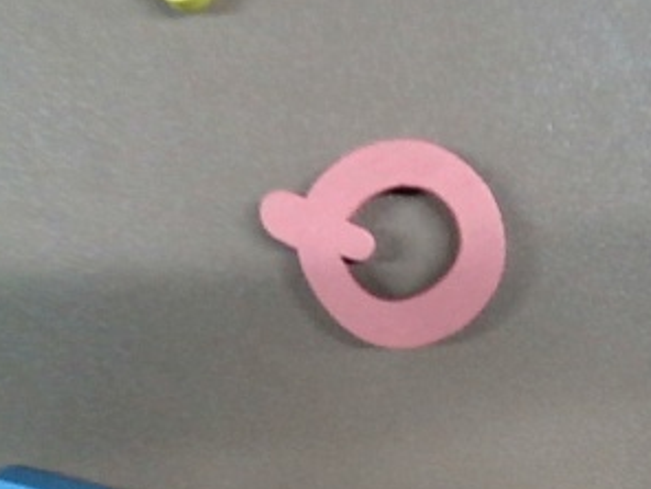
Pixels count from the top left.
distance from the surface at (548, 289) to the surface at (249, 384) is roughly 5.3 centimeters
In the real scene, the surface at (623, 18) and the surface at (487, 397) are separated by 6.6 centimeters, point to point.
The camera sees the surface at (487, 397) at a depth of 14.0 centimeters.
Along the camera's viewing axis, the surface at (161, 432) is 14.8 centimeters out.
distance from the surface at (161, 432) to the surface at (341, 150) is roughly 5.7 centimeters
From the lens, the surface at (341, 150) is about 14.2 centimeters away.
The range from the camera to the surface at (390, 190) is 13.8 centimeters.
